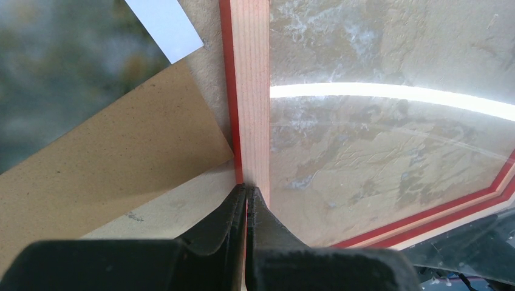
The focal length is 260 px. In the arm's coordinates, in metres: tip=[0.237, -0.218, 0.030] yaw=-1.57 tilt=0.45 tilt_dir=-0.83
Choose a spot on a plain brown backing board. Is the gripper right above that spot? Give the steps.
Plain brown backing board: pixel (150, 142)
Going straight down, the gripper lands at: (240, 175)
Error right in the picture: about -0.045 m
Error up in the picture: about 0.032 m
Picture right, in the arm's axes = (cos(yaw), sin(yaw)) = (cos(-1.57), sin(-1.57)) = (0.001, -1.000)
Picture up, in the arm's axes = (-sin(yaw), cos(yaw)) = (1.000, 0.001)
Move = error right * picture right + error up * picture up = -0.045 * (0.001, -1.000) + 0.032 * (1.000, 0.001) = (0.032, 0.045) m
Target = tip + move = (0.237, -0.218) + (0.032, 0.045) = (0.269, -0.173) m
Distance to move = sqrt(0.032^2 + 0.045^2) = 0.055 m
Lined up (within 0.02 m)? 0.055 >= 0.02, so no
